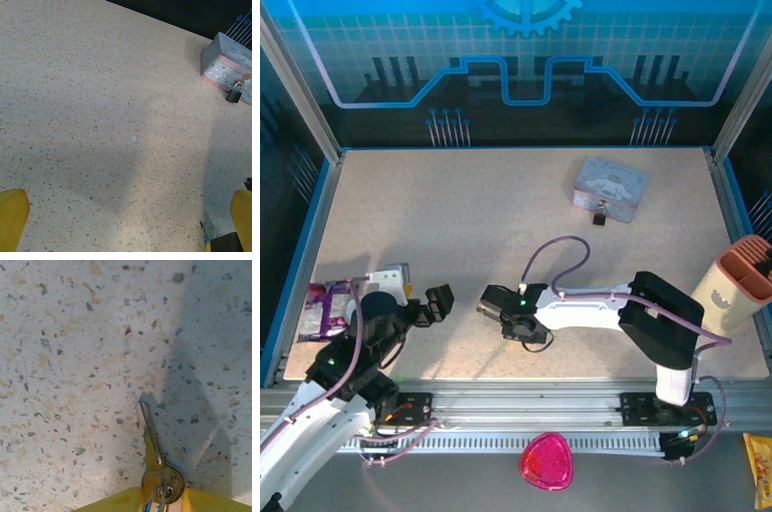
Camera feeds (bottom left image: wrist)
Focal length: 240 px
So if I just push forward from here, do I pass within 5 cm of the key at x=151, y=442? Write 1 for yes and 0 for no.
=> 1
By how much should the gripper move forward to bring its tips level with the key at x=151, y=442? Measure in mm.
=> 6 mm.
